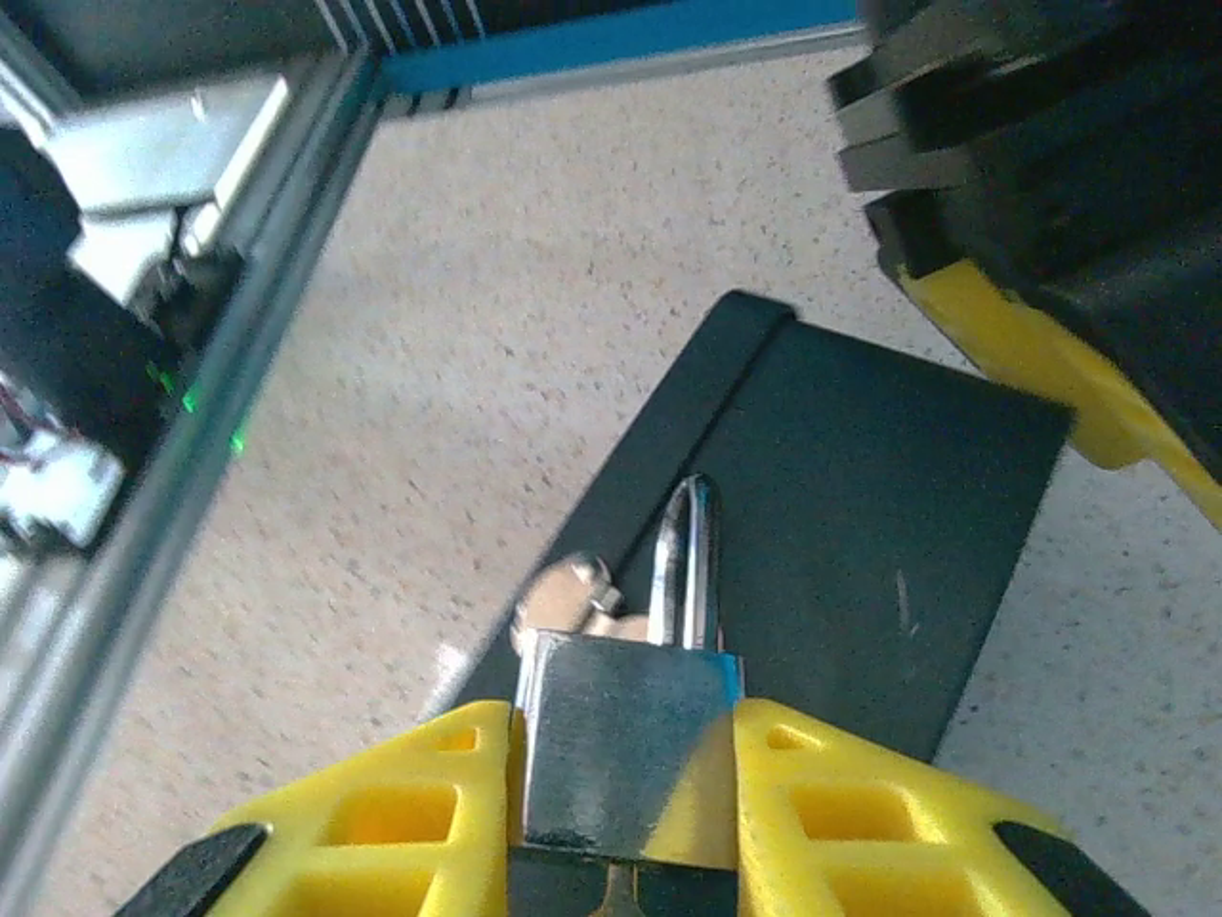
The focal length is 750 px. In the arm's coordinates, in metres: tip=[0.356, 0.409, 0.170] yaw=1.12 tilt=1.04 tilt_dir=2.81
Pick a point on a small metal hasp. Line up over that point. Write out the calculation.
Small metal hasp: at (569, 593)
Going straight down, the gripper lands at: (624, 743)
Offset right in the picture ≈ -0.013 m
Offset up in the picture ≈ 0.028 m
Picture right, in the arm's axes = (cos(yaw), sin(yaw)) = (cos(1.12), sin(1.12)) = (0.436, 0.900)
Picture up, in the arm's axes = (-sin(yaw), cos(yaw)) = (-0.900, 0.436)
Move = offset right × picture right + offset up × picture up = -0.013 × (0.436, 0.900) + 0.028 × (-0.900, 0.436) = (-0.031, 0.001) m
New position = tip + move = (0.356, 0.409) + (-0.031, 0.001) = (0.325, 0.410) m
Length of the move = √((-0.031)² + 0.001²) = 0.031 m
Lined up to begin with (within 0.02 m)? 0.031 ≥ 0.02, so no
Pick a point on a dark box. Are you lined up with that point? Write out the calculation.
Dark box: at (860, 499)
Going straight down, the gripper lands at: (624, 743)
Offset right in the picture ≈ 0.037 m
Offset up in the picture ≈ 0.043 m
Picture right, in the arm's axes = (cos(yaw), sin(yaw)) = (cos(1.12), sin(1.12)) = (0.436, 0.900)
Picture up, in the arm's axes = (-sin(yaw), cos(yaw)) = (-0.900, 0.436)
Move = offset right × picture right + offset up × picture up = 0.037 × (0.436, 0.900) + 0.043 × (-0.900, 0.436) = (-0.023, 0.052) m
New position = tip + move = (0.356, 0.409) + (-0.023, 0.052) = (0.333, 0.461) m
Length of the move = √((-0.023)² + 0.052²) = 0.057 m
Lined up (within 0.02 m)? 0.057 ≥ 0.02, so no
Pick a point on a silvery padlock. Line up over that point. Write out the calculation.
Silvery padlock: at (623, 753)
Going straight down, the gripper lands at: (624, 743)
Offset right in the picture ≈ 0.002 m
Offset up in the picture ≈ -0.004 m
Picture right, in the arm's axes = (cos(yaw), sin(yaw)) = (cos(1.12), sin(1.12)) = (0.436, 0.900)
Picture up, in the arm's axes = (-sin(yaw), cos(yaw)) = (-0.900, 0.436)
Move = offset right × picture right + offset up × picture up = 0.002 × (0.436, 0.900) + (-0.004) × (-0.900, 0.436) = (0.004, 0.000) m
New position = tip + move = (0.356, 0.409) + (0.004, 0.000) = (0.360, 0.409) m
Length of the move = √(0.004² + 0.000²) = 0.004 m
Lined up to begin with (within 0.02 m)? 0.004 < 0.02, so yes
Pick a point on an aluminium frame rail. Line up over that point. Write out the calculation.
Aluminium frame rail: at (209, 363)
Going straight down, the gripper lands at: (624, 743)
Offset right in the picture ≈ -0.262 m
Offset up in the picture ≈ 0.244 m
Picture right, in the arm's axes = (cos(yaw), sin(yaw)) = (cos(1.12), sin(1.12)) = (0.436, 0.900)
Picture up, in the arm's axes = (-sin(yaw), cos(yaw)) = (-0.900, 0.436)
Move = offset right × picture right + offset up × picture up = -0.262 × (0.436, 0.900) + 0.244 × (-0.900, 0.436) = (-0.334, -0.129) m
New position = tip + move = (0.356, 0.409) + (-0.334, -0.129) = (0.022, 0.280) m
Length of the move = √((-0.334)² + (-0.129)²) = 0.358 m
Lined up to begin with (within 0.02 m)? 0.358 ≥ 0.02, so no
